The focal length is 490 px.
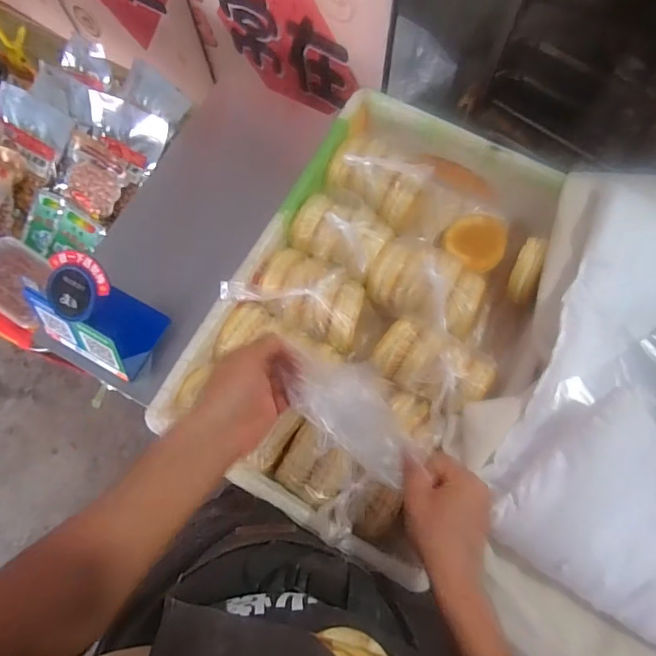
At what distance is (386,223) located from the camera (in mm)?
767

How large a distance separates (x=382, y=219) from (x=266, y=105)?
1.930 feet

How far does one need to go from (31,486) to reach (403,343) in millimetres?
1459

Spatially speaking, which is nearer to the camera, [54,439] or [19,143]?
[19,143]

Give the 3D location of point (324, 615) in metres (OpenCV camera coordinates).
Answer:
(-0.003, 0.222, 0.379)

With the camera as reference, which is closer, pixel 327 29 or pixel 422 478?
pixel 422 478

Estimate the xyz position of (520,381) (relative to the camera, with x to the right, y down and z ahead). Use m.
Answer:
(0.244, 0.068, 0.621)

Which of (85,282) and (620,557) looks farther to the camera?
(85,282)

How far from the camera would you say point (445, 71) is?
1555mm

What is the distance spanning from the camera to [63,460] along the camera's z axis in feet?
5.17

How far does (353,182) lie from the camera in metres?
0.74

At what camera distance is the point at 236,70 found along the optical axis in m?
1.18

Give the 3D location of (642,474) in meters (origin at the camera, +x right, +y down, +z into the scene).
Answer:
(0.325, 0.152, 0.507)

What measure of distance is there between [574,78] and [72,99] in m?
1.09

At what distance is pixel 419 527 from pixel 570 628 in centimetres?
24.1

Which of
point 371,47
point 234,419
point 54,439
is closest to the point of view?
point 234,419

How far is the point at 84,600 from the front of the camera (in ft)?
1.24

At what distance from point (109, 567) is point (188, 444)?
11.0 cm

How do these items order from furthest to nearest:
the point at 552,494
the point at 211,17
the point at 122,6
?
the point at 122,6
the point at 211,17
the point at 552,494

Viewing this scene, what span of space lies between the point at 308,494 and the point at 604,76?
1.15m

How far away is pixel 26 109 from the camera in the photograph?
92.7 cm

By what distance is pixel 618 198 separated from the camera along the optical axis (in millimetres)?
627

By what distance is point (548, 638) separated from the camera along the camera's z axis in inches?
20.94
